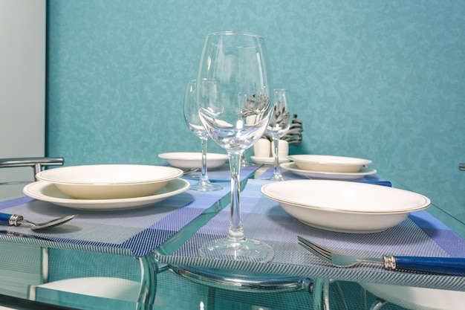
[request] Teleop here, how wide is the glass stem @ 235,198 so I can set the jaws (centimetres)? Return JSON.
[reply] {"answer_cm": 1.0}
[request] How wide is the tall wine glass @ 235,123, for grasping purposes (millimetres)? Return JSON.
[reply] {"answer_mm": 68}
